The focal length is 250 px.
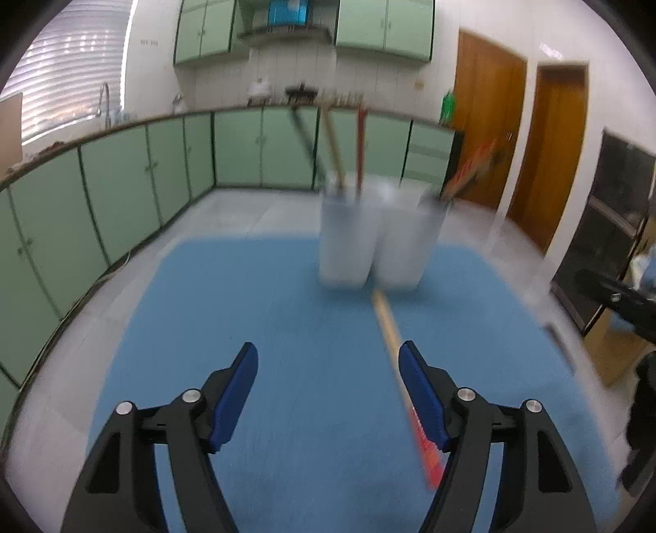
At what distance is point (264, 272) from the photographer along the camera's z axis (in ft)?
1.084

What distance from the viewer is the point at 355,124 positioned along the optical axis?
1677 mm

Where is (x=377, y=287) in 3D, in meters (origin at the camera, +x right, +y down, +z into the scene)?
(0.066, 0.012, 0.324)

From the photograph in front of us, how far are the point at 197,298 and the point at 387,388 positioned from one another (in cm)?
23.8

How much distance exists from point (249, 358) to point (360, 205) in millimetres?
195

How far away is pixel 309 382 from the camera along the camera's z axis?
211 millimetres

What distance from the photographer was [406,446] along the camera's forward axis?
0.540 ft

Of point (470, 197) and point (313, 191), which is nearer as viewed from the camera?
point (313, 191)

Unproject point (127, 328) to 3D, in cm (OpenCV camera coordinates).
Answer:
(-23.8, 5.9, 22.5)

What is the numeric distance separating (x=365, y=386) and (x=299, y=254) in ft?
0.725

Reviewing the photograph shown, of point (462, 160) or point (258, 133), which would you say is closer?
point (258, 133)

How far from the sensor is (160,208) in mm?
1330

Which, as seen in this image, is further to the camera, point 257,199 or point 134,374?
point 257,199

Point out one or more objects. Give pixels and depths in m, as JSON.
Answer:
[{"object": "white two-cup utensil holder", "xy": [383, 241], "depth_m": 0.294}, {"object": "blue mat", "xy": [286, 327], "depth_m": 0.260}]

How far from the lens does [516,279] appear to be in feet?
4.331

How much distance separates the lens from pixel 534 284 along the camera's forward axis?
1.294 meters

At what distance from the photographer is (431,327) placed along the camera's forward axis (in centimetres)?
27.4

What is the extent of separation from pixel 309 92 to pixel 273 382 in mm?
2268
